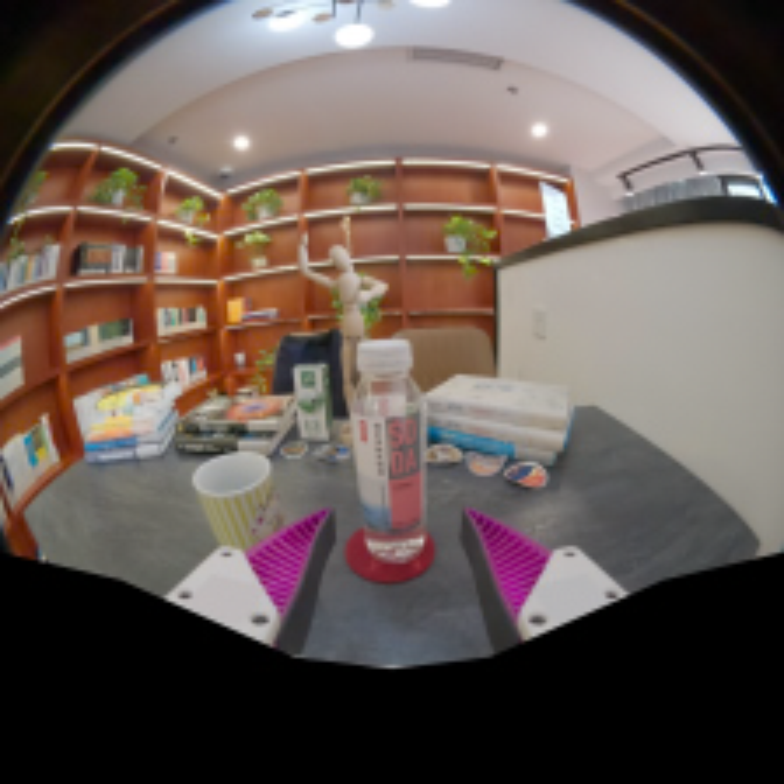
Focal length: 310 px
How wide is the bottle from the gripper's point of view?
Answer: roughly 4.9 centimetres
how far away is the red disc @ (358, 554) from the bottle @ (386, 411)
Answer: roughly 15.7 centimetres
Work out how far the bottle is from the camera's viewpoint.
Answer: roughly 19.7 centimetres
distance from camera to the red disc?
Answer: roughly 25.8 centimetres
